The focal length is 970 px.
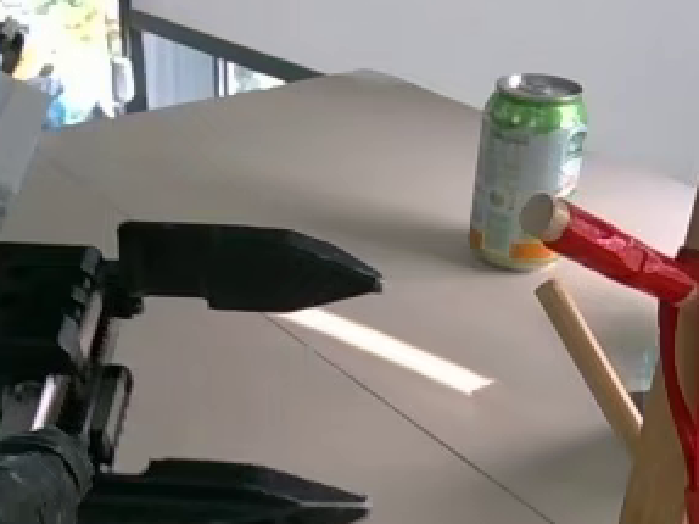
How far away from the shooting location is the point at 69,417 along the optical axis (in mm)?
234

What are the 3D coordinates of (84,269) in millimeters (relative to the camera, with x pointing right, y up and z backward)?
(-69, -2, -247)

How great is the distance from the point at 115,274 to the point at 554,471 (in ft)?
0.802

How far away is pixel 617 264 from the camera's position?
20.8cm

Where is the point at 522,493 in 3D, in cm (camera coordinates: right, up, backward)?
(7.6, -10.1, -41.5)

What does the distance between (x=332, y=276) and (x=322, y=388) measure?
0.729ft

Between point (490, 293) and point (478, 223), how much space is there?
55mm

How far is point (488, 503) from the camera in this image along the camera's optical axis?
1.344ft

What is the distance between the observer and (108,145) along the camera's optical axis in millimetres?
798

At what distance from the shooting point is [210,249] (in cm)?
27.3

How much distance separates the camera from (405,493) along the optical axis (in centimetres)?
41.3

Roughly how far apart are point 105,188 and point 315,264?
480 millimetres

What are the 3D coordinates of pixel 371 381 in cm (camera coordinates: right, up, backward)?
(1.1, -6.2, -49.5)

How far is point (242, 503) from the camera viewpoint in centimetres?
21.6

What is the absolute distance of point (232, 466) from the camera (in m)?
0.226

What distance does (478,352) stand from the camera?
0.524m
